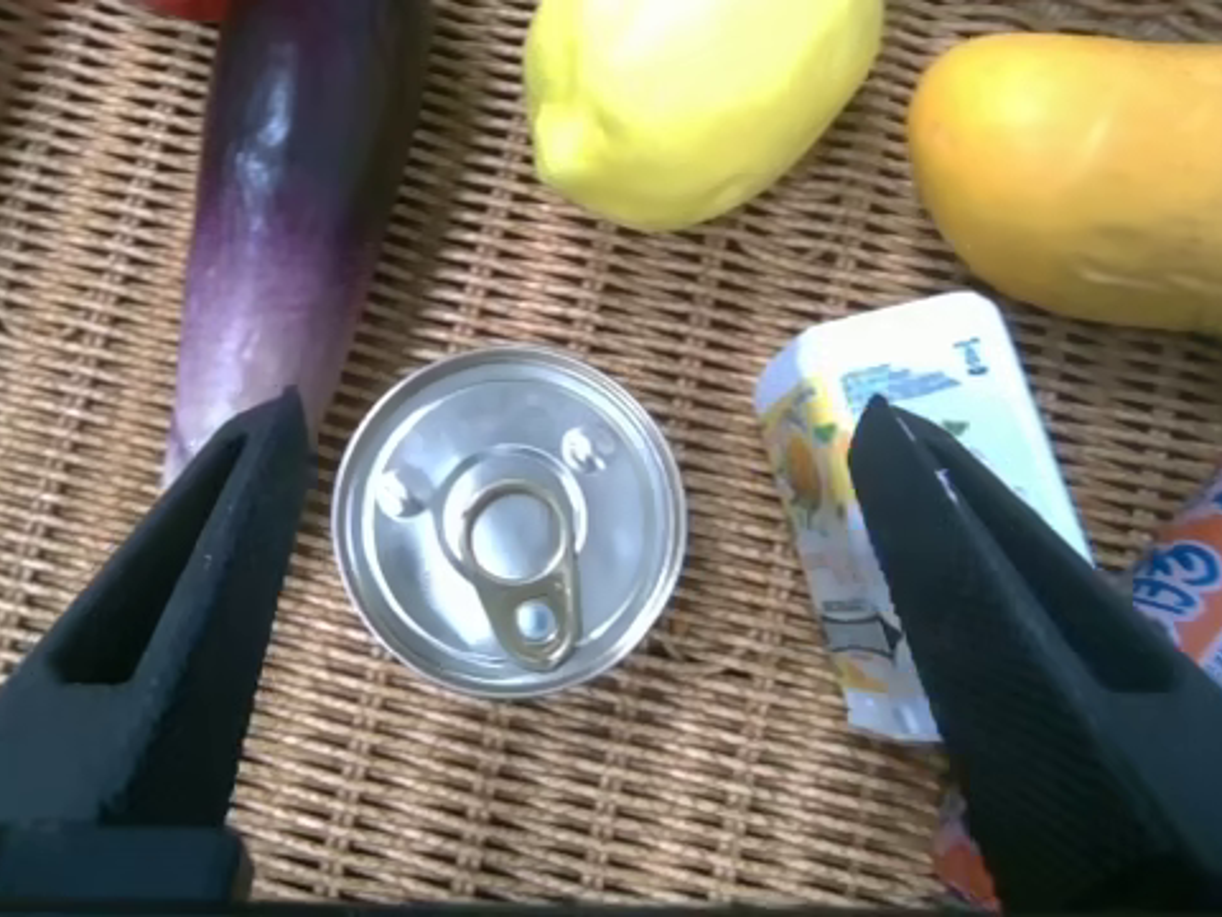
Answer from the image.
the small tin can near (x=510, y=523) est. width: 2.5 inches.
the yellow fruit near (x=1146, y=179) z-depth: 6.3 inches.
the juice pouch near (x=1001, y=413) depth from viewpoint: 6.0 inches.
